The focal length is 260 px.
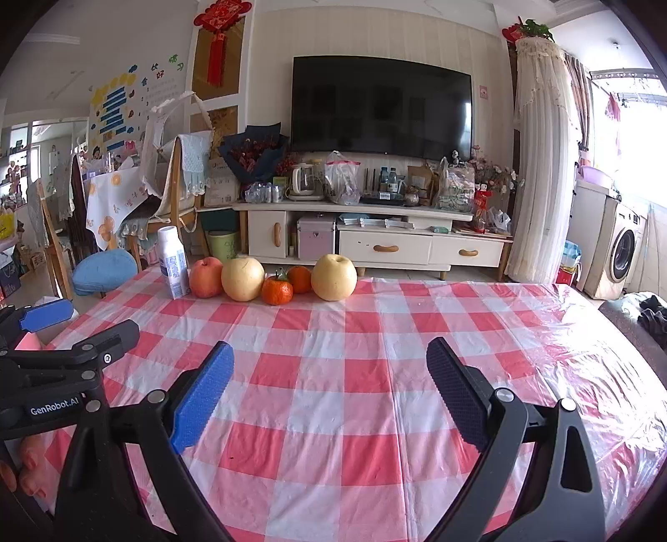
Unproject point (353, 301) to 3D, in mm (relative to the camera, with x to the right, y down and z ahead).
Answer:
(42, 51, 449)

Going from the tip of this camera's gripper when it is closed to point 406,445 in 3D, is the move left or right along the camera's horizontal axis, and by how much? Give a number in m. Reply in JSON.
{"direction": "right", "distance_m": 0.072}

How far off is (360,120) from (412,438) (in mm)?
1651

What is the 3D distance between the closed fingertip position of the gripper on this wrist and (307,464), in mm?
146

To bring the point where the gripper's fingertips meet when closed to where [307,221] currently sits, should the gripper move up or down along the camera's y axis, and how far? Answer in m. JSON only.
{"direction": "up", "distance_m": 0.320}

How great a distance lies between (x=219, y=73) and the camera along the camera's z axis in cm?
131.3

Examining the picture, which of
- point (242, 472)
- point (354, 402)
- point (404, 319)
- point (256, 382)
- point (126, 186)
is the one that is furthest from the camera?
point (126, 186)

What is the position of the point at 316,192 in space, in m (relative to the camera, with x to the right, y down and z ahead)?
(-0.080, -0.475, 1.473)

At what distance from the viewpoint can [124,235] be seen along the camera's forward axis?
1.22 meters

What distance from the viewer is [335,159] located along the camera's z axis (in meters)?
1.36

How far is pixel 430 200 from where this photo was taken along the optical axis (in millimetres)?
1481

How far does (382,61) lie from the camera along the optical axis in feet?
4.00

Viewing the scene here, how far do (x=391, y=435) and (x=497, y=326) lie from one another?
284 millimetres

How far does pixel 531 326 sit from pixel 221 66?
2.19 metres

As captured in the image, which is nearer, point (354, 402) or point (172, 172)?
point (354, 402)

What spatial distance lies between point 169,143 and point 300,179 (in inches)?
36.95

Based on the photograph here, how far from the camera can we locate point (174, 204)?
1228 millimetres

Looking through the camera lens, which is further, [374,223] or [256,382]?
[374,223]

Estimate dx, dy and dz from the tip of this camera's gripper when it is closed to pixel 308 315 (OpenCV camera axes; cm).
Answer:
(-3.5, 3.3, 27.6)

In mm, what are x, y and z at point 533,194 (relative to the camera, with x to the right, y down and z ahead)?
(1279, -491, 1171)

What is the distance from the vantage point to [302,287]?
1.497 ft

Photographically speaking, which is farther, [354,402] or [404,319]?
[404,319]

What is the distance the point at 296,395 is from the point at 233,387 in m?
0.07

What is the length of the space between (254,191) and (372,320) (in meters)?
1.24

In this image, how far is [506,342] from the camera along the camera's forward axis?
322 millimetres

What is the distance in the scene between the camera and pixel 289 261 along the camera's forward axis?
1.52 m

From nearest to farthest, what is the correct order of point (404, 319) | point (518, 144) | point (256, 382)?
point (256, 382)
point (404, 319)
point (518, 144)
